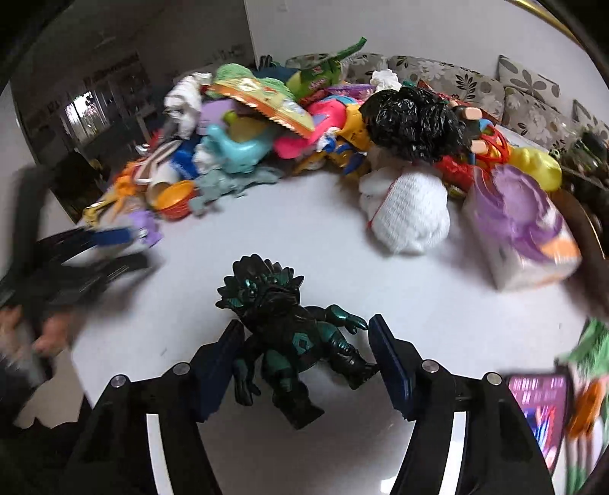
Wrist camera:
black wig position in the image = [415, 122]
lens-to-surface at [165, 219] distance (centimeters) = 23
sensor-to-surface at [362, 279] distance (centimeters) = 16
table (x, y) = [305, 229]
